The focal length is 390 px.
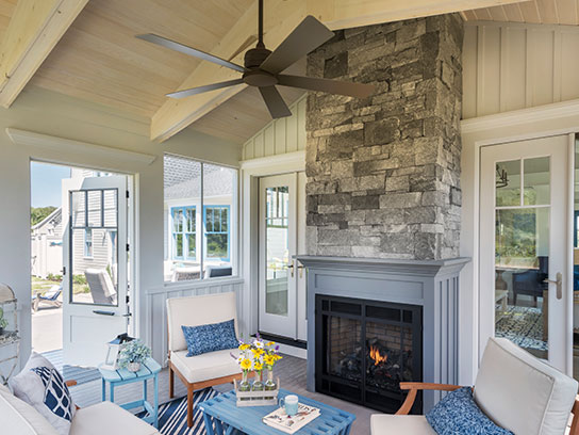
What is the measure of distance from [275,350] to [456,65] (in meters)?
2.79

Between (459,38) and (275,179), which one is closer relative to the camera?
(459,38)

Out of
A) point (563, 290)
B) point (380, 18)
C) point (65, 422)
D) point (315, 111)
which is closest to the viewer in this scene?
point (65, 422)

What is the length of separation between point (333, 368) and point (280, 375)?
781mm

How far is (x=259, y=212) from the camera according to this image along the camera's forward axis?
5.24 meters

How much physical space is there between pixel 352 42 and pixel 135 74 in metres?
1.98

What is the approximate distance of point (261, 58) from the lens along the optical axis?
7.29 ft

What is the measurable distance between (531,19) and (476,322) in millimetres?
2572

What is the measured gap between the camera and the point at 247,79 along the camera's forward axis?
2294 mm

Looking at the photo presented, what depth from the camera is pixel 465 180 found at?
11.3 feet

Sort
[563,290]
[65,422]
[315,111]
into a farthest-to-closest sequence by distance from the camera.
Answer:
1. [315,111]
2. [563,290]
3. [65,422]

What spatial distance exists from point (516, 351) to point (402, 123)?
190cm

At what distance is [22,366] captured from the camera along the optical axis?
3407 millimetres

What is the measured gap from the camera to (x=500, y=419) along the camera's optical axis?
6.08 feet

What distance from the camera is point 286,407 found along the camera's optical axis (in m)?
2.32

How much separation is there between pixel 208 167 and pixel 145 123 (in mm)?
989

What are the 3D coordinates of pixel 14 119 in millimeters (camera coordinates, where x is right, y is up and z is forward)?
(-2238, 799, 3432)

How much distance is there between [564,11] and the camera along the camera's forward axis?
2.76 metres

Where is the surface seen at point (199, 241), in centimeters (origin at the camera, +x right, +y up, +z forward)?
(-109, -29, 496)

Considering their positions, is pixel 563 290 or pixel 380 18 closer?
pixel 380 18

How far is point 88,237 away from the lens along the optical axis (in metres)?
4.42

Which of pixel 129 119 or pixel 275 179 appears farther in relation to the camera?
pixel 275 179

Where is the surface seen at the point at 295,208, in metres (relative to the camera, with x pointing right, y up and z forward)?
(0.08, 0.11, 4.85)
